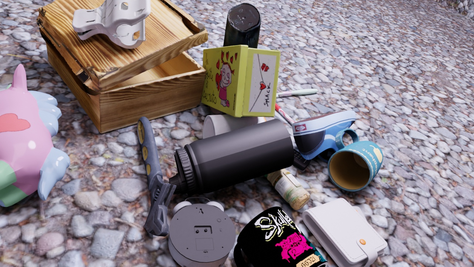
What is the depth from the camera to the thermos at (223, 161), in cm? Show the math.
Edge pixels: (169, 179), (293, 145)
Physical span parallel to the image plane ~ 21.0 cm
Apparent span = sqrt((293 - 169)**2 + (179 - 145)**2) = 129 px
Focal length ~ 340 px
Distance = focal length * physical span / apparent span = 340 * 21.0 / 129 = 55.3 cm
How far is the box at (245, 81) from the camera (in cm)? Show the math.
Edge pixels: (204, 81), (277, 81)
Physical span parallel to the image plane ~ 14.1 cm
Apparent span = 277 - 204 = 73 px
Distance = focal length * physical span / apparent span = 340 * 14.1 / 73 = 65.7 cm
